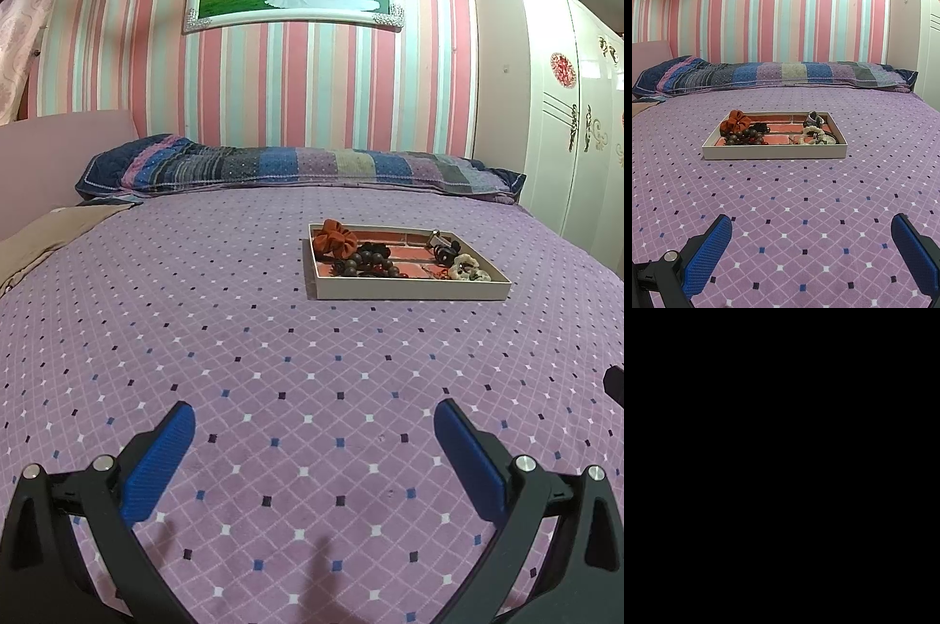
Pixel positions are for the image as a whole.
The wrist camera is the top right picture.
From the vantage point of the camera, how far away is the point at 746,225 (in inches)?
10.37

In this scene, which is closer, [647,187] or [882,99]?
[647,187]

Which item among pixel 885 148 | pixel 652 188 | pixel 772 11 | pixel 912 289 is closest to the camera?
pixel 912 289

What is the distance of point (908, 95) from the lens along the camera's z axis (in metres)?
1.133

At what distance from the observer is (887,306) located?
0.140 meters

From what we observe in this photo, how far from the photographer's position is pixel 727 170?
0.394 m

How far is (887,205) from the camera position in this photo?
0.919 feet

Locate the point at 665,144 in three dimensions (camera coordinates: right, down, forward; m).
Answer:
(-0.380, -0.034, 0.528)

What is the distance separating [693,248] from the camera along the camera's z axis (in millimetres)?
73

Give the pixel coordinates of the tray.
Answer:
(775, 151)

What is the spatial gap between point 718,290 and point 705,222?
113mm

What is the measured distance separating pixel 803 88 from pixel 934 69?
1.046 m

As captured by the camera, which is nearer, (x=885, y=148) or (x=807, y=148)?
(x=807, y=148)

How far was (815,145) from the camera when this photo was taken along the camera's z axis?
1.358 ft

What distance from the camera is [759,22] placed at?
5.058ft

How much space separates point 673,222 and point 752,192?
14.8 centimetres

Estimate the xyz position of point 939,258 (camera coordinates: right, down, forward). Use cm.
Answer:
(6.1, 4.3, 5.2)

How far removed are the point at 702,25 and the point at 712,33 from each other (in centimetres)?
16.6
